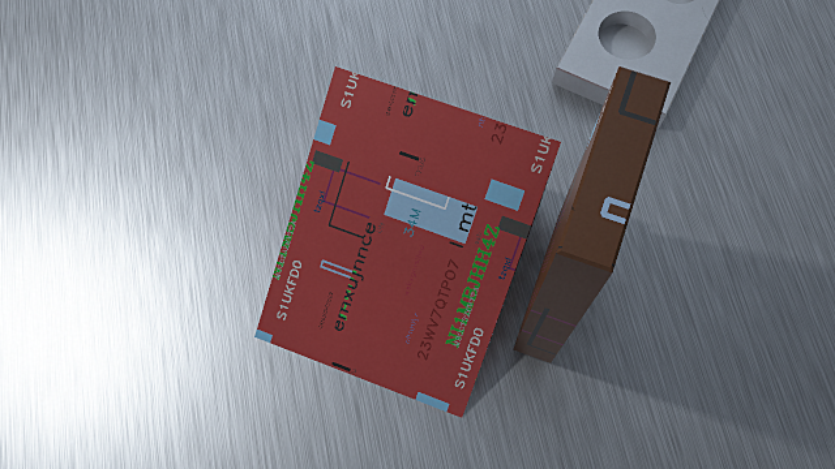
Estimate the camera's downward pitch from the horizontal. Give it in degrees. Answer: 69°
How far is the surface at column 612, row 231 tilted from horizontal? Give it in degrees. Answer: 0°
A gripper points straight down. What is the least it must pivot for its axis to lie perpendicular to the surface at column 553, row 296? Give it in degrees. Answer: 90°
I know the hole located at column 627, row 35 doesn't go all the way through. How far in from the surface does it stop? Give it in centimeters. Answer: 0.9 cm
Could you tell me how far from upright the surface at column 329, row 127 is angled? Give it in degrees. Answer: 59°
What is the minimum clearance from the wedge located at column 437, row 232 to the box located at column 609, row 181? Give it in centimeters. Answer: 0.8 cm
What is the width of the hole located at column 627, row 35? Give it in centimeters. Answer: 2.3 cm
